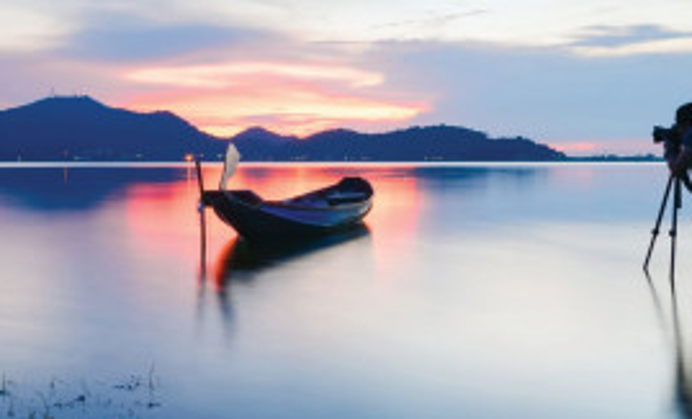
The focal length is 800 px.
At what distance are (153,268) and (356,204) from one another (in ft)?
30.4

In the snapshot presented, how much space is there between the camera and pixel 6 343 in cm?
1181

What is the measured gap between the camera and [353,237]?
27.8 meters

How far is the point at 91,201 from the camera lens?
49.5 meters

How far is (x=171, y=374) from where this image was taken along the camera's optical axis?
1026cm

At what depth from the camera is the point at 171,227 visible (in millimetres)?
32755

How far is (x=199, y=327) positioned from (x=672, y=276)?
1046 centimetres

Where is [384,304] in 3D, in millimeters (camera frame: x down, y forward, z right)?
(1725, 15322, 674)

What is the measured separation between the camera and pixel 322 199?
28.5 meters

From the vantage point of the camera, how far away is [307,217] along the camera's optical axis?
23567mm

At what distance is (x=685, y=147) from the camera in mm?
13623

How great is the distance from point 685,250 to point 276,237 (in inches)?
452

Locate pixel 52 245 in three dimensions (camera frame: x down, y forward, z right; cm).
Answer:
(113, 2549, -952)

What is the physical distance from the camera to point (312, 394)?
9.45 metres

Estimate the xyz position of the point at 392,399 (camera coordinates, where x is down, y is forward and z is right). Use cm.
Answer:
(205, 914, 48)

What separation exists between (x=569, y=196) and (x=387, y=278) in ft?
138

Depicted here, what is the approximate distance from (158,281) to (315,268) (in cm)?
391
